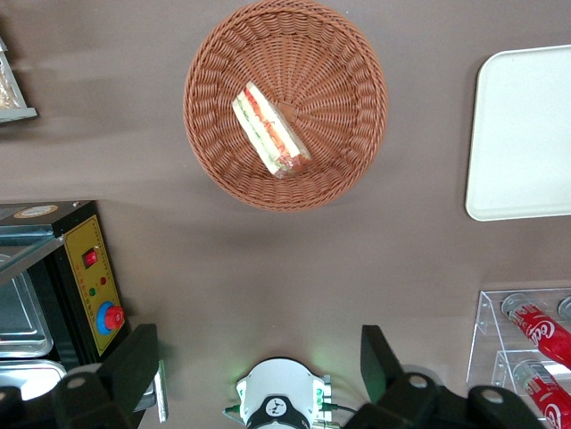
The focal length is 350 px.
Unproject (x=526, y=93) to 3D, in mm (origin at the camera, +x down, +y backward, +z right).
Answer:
(-192, -525, 365)

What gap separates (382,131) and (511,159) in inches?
9.45

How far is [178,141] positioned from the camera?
0.569 meters

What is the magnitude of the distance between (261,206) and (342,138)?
0.167 meters

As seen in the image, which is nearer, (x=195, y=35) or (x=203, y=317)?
(x=195, y=35)

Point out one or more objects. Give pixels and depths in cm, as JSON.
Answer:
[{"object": "tray", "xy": [522, 134], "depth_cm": 54.7}, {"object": "basket", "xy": [357, 152], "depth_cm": 52.9}]

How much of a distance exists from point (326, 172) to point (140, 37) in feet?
1.137

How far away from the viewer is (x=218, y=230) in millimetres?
625

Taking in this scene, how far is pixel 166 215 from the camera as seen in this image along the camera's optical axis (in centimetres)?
61.8

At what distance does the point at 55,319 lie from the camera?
0.540 metres

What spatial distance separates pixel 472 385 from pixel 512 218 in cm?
38.5

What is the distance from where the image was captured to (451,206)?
1.955ft

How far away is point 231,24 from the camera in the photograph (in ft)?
1.495

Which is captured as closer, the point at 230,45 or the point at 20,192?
the point at 230,45

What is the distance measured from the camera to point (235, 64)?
513 mm

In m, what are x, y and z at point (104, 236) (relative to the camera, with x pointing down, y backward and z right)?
(0.032, -0.636, -0.338)

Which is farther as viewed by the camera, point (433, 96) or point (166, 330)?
point (166, 330)

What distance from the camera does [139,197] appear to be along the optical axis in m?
0.607
